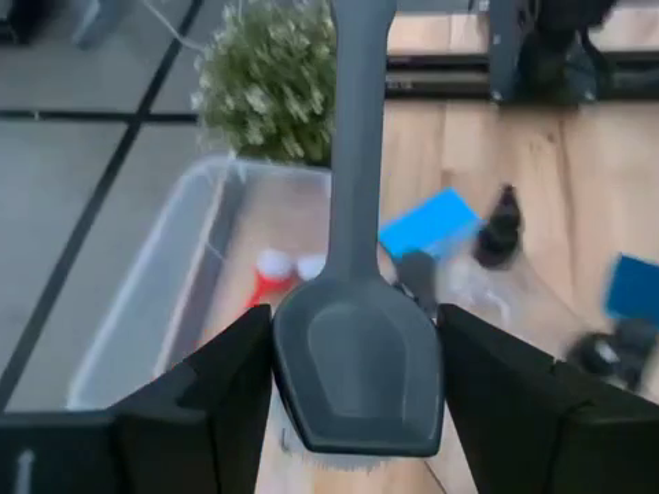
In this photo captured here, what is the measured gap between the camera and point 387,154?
58.2 centimetres

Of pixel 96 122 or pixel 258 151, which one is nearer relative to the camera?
pixel 258 151

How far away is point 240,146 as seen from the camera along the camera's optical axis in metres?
0.444

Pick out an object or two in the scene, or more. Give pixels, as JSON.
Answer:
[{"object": "handle", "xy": [354, 124]}]

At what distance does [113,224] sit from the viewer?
171.1 cm

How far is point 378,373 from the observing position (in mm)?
96

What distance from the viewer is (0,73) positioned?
92.08 inches

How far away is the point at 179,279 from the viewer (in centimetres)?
44.7

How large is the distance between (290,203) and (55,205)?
1.659 meters

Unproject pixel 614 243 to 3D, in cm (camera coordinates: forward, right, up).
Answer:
(47.8, 30.3, 0.4)

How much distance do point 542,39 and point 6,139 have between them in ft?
7.821

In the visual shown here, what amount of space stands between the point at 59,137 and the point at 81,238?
633mm

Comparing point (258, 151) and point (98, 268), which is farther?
point (98, 268)

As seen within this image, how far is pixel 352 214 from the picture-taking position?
4.65 inches

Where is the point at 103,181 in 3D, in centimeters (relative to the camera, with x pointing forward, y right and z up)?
(183.4, -94.9, 27.4)

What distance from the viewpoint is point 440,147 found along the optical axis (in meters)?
0.575

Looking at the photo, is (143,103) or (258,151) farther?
(143,103)

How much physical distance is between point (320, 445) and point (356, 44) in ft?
0.308
